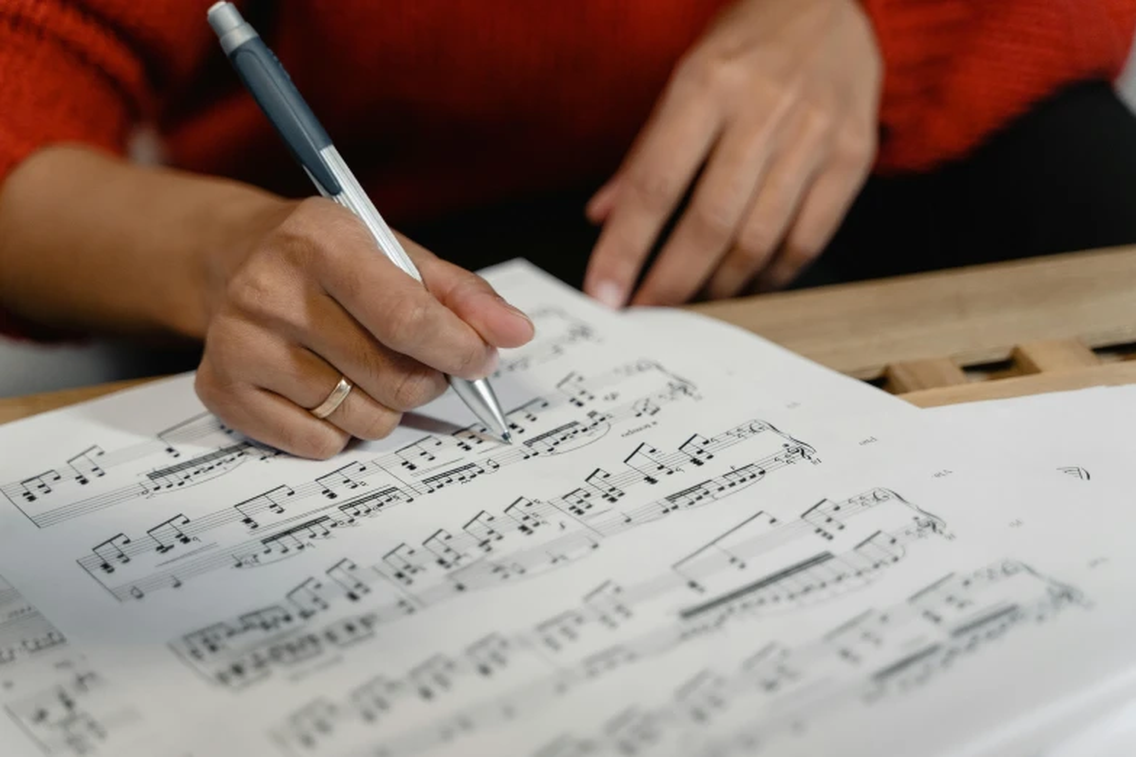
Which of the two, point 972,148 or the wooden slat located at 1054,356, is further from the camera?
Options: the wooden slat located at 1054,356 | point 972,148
point 972,148
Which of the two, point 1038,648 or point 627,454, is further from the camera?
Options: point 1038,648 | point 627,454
point 627,454
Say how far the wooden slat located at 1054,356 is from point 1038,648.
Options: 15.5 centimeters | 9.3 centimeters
15.5 centimeters
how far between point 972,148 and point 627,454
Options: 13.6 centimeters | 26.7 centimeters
26.7 centimeters
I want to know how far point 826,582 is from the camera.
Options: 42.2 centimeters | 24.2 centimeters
42.2 centimeters
